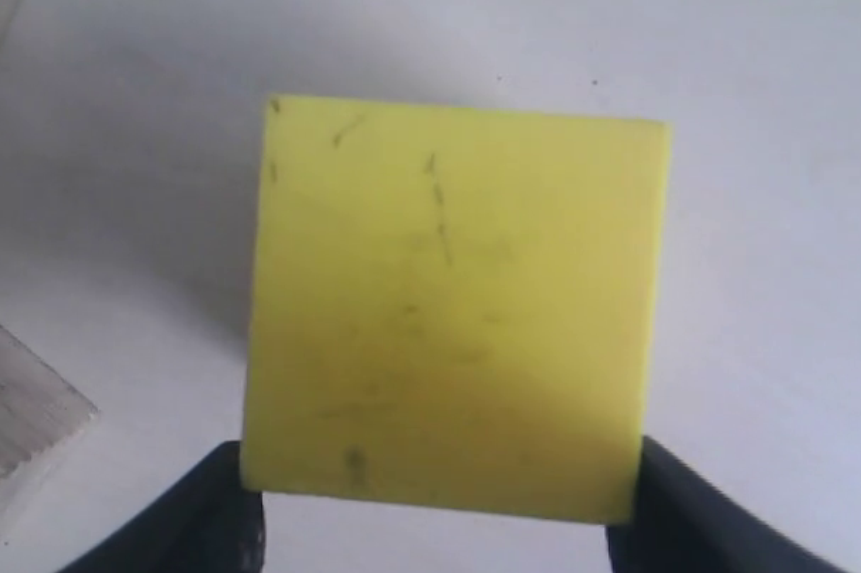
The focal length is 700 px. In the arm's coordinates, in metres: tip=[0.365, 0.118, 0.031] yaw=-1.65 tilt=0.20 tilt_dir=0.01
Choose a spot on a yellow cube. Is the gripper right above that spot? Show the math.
Yellow cube: at (451, 309)
Where the gripper would land: (432, 401)
Offset right in the picture ≈ 0.001 m
Offset up in the picture ≈ 0.036 m
Picture right, in the arm's axes = (cos(yaw), sin(yaw)) = (cos(-1.65), sin(-1.65)) = (-0.079, -0.997)
Picture up, in the arm's axes = (-sin(yaw), cos(yaw)) = (0.997, -0.079)
Move = offset right × picture right + offset up × picture up = 0.001 × (-0.079, -0.997) + 0.036 × (0.997, -0.079) = (0.036, -0.004) m
Target = tip + move = (0.365, 0.118) + (0.036, -0.004) = (0.401, 0.114) m
Distance to move = √(0.036² + (-0.004)²) = 0.036 m
Lined up (within 0.02 m)? 0.036 ≥ 0.02, so no
